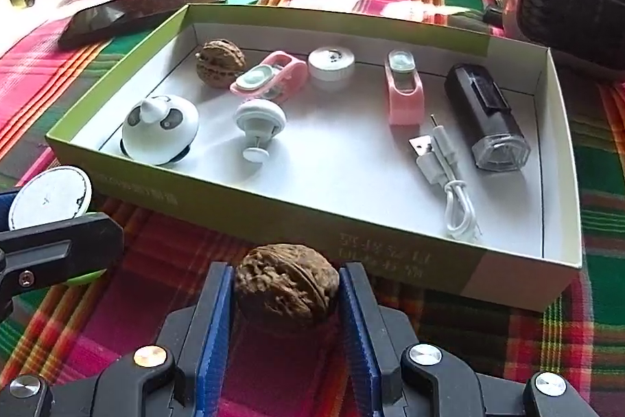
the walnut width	28 millimetres
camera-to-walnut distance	106 millimetres
